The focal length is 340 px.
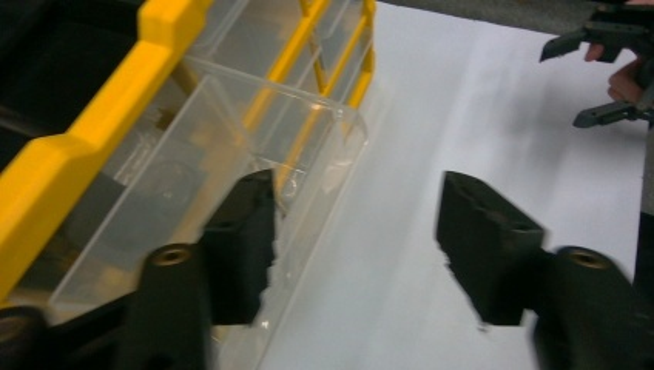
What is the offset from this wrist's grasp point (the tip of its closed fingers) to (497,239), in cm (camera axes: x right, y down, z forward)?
(2.8, 0.5, -4.0)

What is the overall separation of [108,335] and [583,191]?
49.7cm

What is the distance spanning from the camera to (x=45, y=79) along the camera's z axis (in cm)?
14.6

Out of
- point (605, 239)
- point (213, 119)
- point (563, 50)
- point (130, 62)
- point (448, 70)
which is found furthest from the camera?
point (448, 70)

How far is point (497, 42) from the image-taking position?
51.2 centimetres

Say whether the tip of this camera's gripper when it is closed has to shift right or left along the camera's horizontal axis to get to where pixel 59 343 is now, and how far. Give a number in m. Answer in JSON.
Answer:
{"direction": "left", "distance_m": 0.060}

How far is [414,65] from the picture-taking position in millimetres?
510

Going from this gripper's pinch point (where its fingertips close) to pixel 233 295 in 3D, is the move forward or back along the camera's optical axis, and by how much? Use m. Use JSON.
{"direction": "back", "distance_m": 0.035}

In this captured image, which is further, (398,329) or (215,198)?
(398,329)

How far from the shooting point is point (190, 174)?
0.177m

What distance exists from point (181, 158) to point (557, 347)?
15.8 centimetres

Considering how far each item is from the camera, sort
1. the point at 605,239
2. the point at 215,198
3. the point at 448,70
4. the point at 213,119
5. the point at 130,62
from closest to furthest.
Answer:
the point at 130,62, the point at 213,119, the point at 215,198, the point at 605,239, the point at 448,70

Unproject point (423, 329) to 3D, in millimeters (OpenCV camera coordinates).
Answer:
(106, 158, 366)

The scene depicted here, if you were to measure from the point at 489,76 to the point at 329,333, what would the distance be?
0.419 meters

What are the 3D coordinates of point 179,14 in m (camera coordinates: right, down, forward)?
(-0.062, -0.072, 0.141)

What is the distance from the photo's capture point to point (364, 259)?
0.402 meters

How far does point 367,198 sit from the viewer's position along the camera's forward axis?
0.432 m

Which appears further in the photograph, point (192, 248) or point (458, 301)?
point (458, 301)

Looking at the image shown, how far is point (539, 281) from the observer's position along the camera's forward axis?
0.073 metres

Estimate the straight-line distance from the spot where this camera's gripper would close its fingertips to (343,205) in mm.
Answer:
318

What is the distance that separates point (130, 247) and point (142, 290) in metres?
0.109

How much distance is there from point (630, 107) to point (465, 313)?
257mm

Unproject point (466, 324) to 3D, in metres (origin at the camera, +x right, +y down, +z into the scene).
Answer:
(0.152, 0.152, 0.364)

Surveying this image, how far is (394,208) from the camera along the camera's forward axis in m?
0.423

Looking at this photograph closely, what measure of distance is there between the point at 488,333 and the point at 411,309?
3.29 inches

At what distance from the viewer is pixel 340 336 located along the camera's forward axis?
37.1 cm

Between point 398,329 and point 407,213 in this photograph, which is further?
point 407,213
